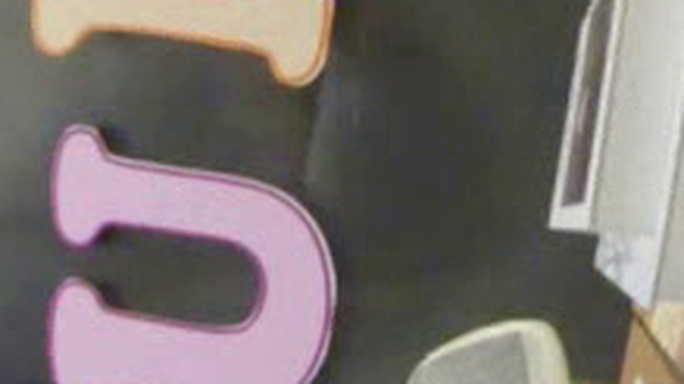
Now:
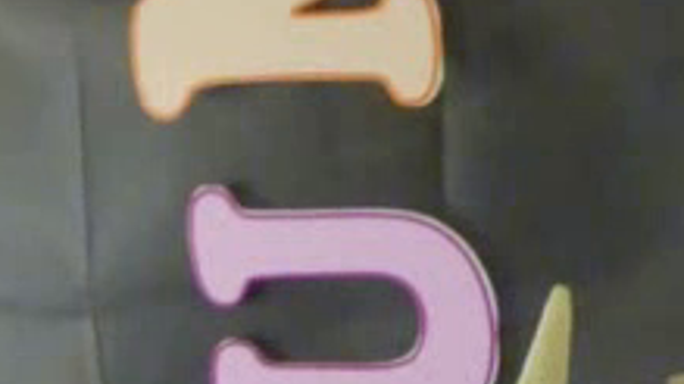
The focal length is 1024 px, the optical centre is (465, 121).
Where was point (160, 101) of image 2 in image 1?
[52, 37]
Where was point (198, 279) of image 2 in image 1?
[55, 215]
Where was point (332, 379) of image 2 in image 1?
[166, 334]
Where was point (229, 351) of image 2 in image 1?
[71, 290]
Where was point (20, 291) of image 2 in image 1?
out of view
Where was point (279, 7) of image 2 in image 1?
out of view
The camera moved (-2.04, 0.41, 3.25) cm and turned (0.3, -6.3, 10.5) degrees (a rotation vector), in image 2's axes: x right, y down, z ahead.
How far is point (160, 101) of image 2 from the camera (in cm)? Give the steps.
Same point in image 1: (52, 37)
Lens distortion: too large to triangulate
Depth ≈ 107.4 cm
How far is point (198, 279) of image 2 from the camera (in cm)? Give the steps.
Same point in image 1: (55, 215)
Lens distortion: too large to triangulate
Depth ≈ 107.8 cm
